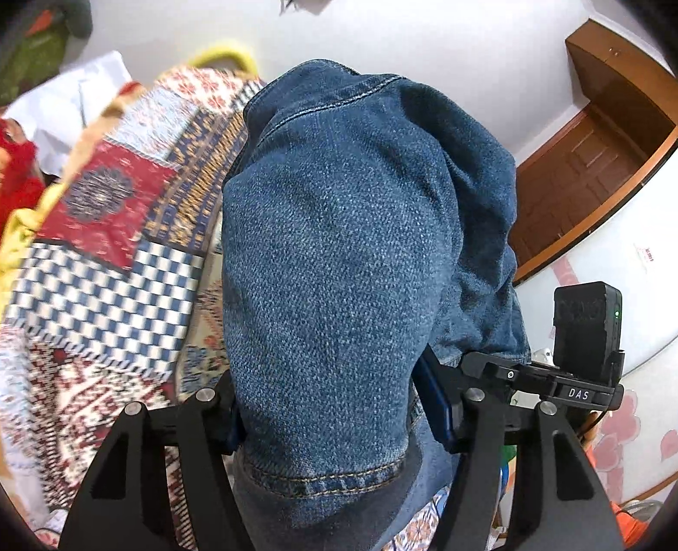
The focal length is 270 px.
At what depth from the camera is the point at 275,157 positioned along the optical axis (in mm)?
85

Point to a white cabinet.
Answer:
[634,273]

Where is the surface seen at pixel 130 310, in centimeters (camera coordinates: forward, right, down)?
(21.5, -22.1, 3.7)

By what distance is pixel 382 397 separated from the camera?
0.070 metres

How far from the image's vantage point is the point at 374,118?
0.090m

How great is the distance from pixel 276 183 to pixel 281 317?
4.2cm

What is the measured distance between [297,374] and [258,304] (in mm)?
23

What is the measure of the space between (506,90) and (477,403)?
2.048 meters

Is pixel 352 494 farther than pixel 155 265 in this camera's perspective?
No

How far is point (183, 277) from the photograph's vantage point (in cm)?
27.3

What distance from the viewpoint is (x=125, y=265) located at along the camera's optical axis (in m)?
0.232

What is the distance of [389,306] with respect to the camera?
7.3 cm

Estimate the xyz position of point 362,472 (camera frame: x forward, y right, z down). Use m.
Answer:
(0.064, 0.007, 0.060)

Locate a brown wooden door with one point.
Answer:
[586, 178]

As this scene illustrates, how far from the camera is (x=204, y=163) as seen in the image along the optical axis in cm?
37.3

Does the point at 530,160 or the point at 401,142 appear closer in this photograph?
the point at 401,142

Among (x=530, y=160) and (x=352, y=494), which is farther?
(x=530, y=160)

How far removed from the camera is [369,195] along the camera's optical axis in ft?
0.256

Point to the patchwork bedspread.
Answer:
[107, 273]

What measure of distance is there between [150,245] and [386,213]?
30.9cm
